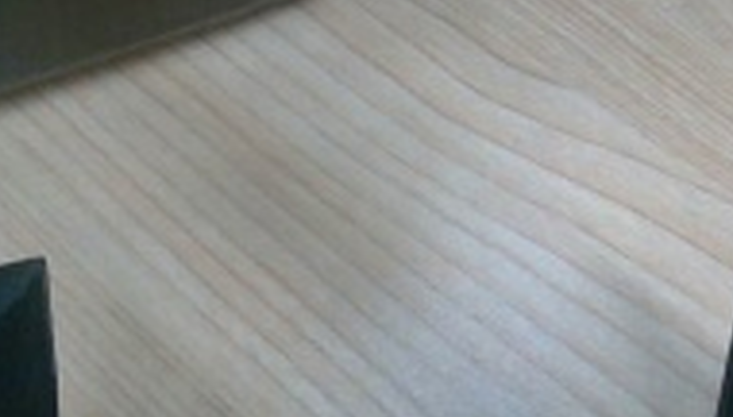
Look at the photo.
- the surface at (576, 17) to the surface at (711, 268) dist: 6 cm
- viewer distance to the surface at (576, 17): 17 cm
- the surface at (711, 268) distance from viewpoint: 14 cm
